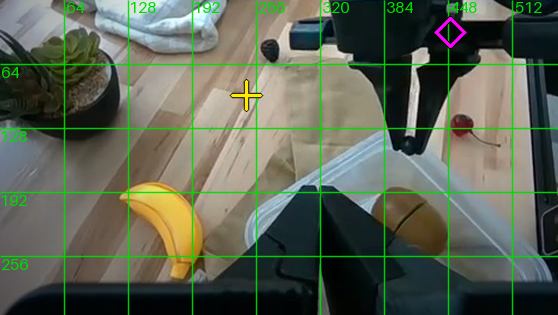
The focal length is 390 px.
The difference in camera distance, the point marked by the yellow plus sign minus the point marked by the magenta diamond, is 8.6 inches.
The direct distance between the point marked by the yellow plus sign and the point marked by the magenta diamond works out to 10.3 inches.
